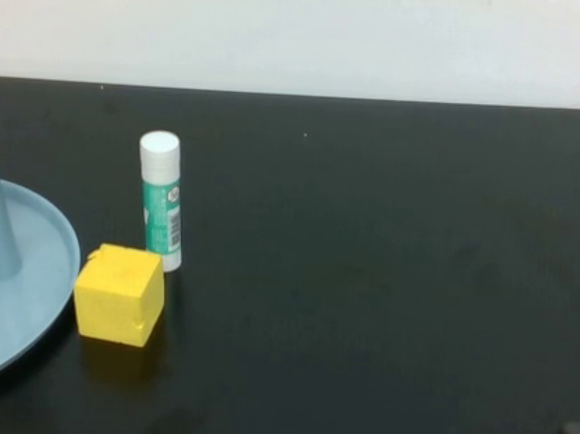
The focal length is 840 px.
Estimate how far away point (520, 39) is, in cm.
50.7
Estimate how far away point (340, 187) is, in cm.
45.7
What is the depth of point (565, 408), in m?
0.347
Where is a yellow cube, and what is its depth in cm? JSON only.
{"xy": [118, 290], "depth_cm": 34.3}
